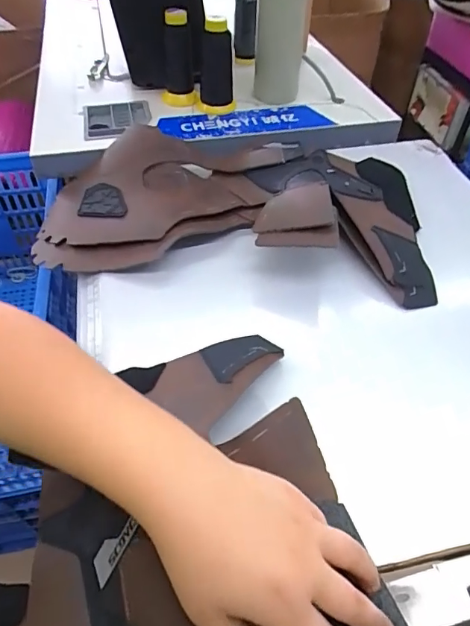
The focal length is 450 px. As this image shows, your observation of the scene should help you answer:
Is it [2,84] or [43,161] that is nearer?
[43,161]

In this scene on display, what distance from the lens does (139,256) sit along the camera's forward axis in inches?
18.38

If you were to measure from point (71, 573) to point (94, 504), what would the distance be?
4.1 centimetres

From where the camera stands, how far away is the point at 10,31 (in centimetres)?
116.8

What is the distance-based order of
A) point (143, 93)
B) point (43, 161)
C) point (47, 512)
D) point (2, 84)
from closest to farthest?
1. point (47, 512)
2. point (43, 161)
3. point (143, 93)
4. point (2, 84)

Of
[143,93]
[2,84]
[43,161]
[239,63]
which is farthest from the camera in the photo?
[2,84]

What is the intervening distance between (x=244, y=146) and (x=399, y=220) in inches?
9.48

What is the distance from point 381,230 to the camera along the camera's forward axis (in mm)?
481

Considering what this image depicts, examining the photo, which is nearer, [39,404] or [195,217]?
[39,404]

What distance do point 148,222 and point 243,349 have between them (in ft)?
0.625

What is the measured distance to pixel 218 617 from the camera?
237 millimetres

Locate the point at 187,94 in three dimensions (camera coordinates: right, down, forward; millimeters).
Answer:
(-70, -323, 662)

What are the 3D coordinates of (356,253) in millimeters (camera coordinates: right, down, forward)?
(124, -61, 455)

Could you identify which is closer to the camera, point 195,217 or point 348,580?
point 348,580

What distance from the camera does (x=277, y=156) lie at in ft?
1.891

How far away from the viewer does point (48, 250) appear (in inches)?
20.15

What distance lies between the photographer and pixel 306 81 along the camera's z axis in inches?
27.13

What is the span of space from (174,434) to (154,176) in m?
0.372

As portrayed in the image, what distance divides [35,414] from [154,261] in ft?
0.760

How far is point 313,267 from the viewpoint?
0.468 m

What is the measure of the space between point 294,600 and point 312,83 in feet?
2.247

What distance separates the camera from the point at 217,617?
238mm

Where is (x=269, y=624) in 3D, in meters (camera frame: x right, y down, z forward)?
(0.018, 0.162, 0.232)
